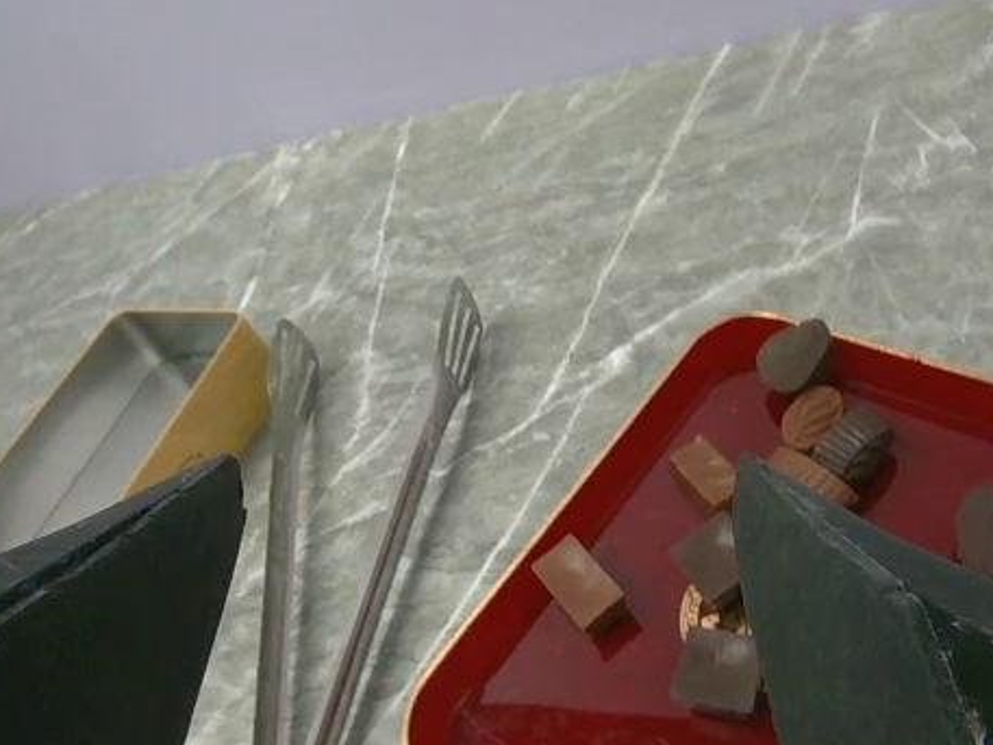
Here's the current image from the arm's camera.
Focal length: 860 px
Suppose the planner mirrors the frame horizontally. Which side, right or left, holds the dark round chunk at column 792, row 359? left
Which side of the image centre is crowded by the dark round chunk, left or right? right
